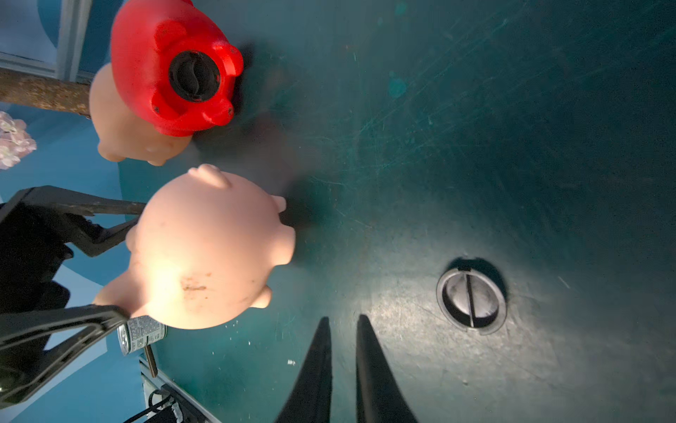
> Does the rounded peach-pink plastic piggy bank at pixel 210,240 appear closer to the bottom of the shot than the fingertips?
No.
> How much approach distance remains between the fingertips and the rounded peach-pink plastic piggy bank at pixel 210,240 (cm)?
6.3 centimetres ahead.
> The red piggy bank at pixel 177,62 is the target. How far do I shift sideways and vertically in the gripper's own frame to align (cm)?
The alignment correction needed for the red piggy bank at pixel 177,62 in the gripper's frame is 14.6 centimetres left and 9.7 centimetres up.
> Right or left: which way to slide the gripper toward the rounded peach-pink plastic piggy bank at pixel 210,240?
It's left for the rounded peach-pink plastic piggy bank at pixel 210,240.
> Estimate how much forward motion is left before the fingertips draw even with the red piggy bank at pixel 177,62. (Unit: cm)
Approximately 17.9 centimetres.
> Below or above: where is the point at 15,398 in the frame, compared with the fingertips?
The point at 15,398 appears below the fingertips in the frame.
